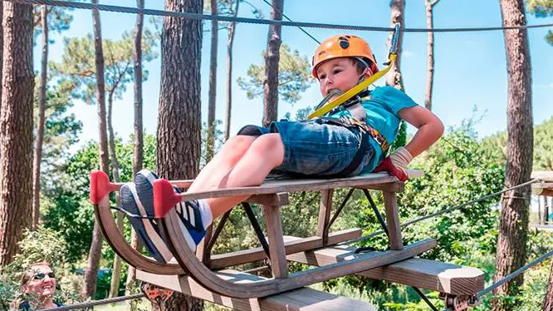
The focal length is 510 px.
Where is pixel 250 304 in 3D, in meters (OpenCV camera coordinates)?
(-0.09, 0.48, 1.66)

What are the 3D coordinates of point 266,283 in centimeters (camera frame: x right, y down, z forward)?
(-3, 41, 165)

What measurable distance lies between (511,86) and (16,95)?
6.40 meters

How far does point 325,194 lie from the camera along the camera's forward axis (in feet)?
8.02

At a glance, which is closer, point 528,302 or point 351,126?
point 351,126

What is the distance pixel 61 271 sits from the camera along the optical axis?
7.03 metres

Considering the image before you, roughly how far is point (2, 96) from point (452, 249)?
7141mm

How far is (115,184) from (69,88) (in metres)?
22.0

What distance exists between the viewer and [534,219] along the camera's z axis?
30959 mm

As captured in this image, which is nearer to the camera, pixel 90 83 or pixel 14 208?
pixel 14 208

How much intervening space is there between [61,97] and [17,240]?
16269 millimetres

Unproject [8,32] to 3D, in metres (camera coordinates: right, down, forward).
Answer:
(-3.38, -1.55, 6.41)

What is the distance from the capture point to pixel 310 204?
8.70 metres

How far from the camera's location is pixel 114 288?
1117 cm

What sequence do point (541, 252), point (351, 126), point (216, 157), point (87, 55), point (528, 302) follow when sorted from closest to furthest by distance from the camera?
point (216, 157)
point (351, 126)
point (528, 302)
point (541, 252)
point (87, 55)

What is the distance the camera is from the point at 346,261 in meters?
1.95

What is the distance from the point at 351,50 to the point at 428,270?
977 mm

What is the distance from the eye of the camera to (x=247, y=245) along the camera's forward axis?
24.1 ft

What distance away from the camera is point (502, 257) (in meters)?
6.52

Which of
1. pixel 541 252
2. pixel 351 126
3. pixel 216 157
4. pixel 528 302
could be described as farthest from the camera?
pixel 541 252

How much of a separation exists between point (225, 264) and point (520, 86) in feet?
19.3

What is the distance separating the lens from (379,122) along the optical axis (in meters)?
2.11

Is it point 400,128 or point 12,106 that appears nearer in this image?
point 400,128
